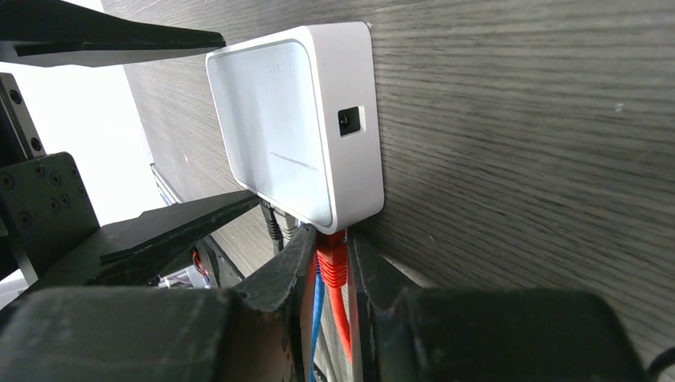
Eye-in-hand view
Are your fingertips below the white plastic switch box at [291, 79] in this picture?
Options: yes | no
yes
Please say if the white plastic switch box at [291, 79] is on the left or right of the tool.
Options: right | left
left
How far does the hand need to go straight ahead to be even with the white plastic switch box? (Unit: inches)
0.6 inches
